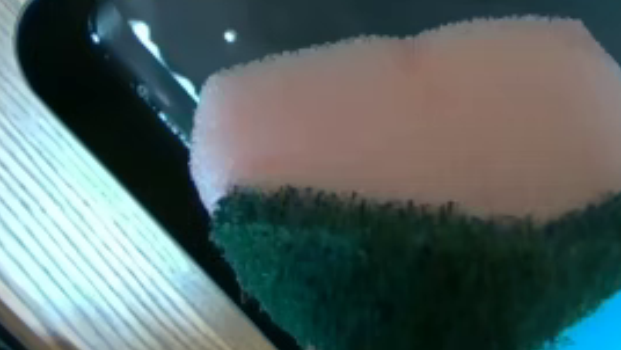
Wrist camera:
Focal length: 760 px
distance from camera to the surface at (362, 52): 81 millimetres
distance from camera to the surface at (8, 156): 329 millimetres
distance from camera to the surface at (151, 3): 279 millimetres
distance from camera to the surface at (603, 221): 67 millimetres
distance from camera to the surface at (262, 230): 69 millimetres
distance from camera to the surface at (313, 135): 73 millimetres
